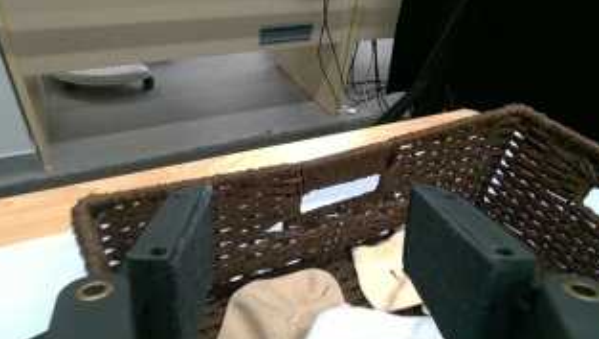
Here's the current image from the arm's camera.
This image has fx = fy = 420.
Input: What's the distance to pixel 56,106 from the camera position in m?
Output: 1.67m
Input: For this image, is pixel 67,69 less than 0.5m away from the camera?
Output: No
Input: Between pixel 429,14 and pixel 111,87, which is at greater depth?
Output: Pixel 111,87
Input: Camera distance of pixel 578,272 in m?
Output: 0.37m
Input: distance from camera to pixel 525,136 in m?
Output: 0.39m
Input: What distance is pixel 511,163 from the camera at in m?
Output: 0.41m
